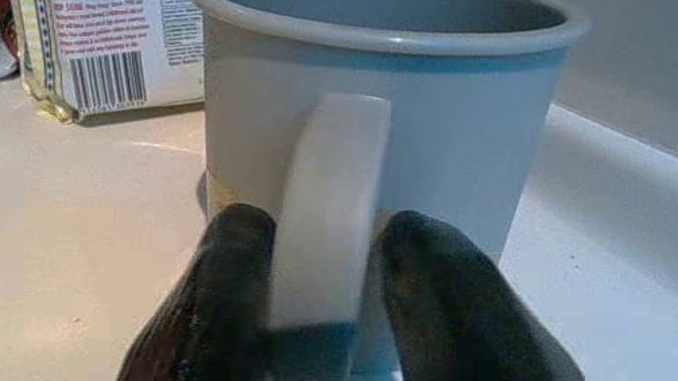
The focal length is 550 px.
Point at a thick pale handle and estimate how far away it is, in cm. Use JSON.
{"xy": [334, 172], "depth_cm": 7.7}
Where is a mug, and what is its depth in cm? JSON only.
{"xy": [371, 93], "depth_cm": 9.2}
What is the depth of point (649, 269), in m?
0.155
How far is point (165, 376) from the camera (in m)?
0.062
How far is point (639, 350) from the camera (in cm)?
13.2
